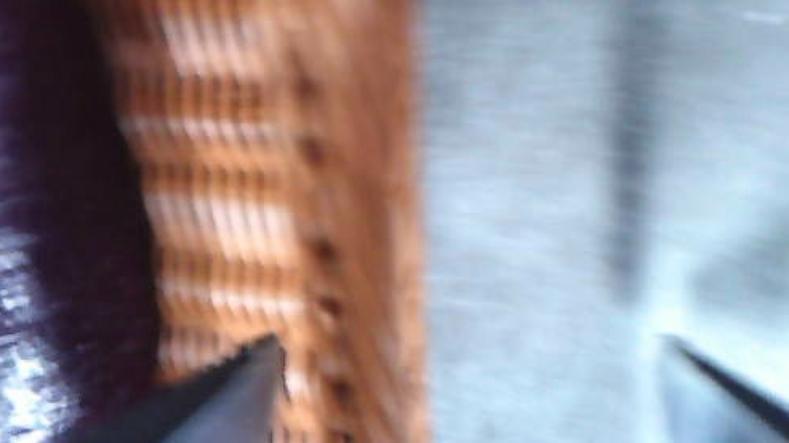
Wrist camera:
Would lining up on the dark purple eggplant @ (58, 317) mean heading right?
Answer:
Nope
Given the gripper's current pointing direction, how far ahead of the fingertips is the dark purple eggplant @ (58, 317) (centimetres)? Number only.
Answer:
1
